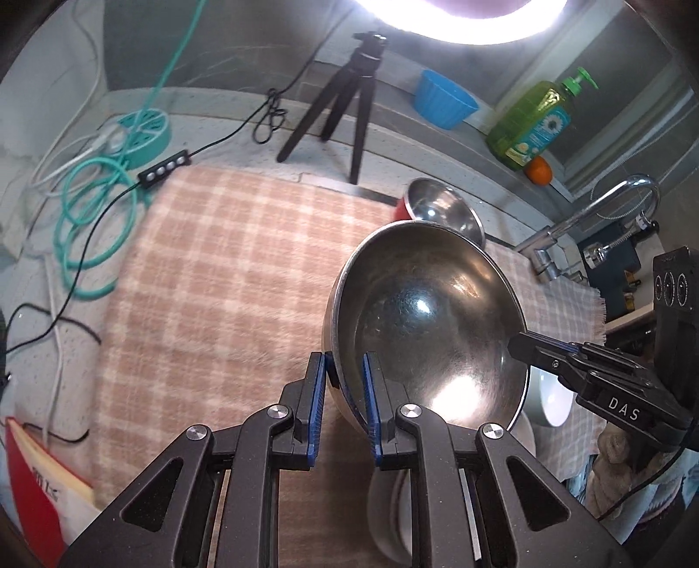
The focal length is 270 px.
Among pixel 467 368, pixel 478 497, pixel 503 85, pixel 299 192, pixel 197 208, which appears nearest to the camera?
pixel 478 497

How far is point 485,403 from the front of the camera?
150mm

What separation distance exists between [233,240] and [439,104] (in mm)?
356

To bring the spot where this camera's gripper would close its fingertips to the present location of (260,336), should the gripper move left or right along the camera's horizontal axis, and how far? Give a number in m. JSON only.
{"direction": "left", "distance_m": 0.068}

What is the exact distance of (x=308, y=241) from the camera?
0.845ft

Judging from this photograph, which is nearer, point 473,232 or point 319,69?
point 473,232

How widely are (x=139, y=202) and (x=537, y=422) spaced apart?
1.790 feet

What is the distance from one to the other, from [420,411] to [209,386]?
170 mm

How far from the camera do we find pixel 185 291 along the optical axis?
0.198m

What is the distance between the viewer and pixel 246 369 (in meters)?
0.196

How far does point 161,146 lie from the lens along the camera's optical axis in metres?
0.262

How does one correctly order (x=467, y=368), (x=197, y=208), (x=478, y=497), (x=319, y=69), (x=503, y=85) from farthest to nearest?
(x=503, y=85), (x=319, y=69), (x=197, y=208), (x=467, y=368), (x=478, y=497)

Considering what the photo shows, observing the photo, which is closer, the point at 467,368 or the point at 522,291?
the point at 467,368

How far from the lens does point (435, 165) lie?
16.28 inches

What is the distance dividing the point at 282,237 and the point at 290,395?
18.6 cm

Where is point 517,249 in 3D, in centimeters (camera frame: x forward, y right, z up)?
(41.3, 31.4, 7.5)

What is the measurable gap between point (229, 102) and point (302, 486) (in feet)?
1.578

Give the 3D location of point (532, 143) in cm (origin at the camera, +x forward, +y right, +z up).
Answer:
(34.7, 34.3, 26.9)

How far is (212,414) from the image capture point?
0.569 feet

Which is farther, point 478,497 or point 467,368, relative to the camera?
point 467,368

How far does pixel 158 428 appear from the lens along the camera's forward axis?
0.497 feet

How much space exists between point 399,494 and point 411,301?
15.0cm

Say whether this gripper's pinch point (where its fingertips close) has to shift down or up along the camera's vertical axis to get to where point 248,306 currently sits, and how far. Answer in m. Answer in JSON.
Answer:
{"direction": "up", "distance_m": 0.021}

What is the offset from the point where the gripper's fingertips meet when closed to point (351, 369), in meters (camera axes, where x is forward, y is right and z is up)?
(0.008, 0.004, -0.007)

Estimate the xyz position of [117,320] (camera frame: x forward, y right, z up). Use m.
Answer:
(0.163, -0.189, -0.024)

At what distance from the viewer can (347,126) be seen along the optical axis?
35.6 centimetres

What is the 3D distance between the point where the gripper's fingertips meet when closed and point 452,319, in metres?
0.084
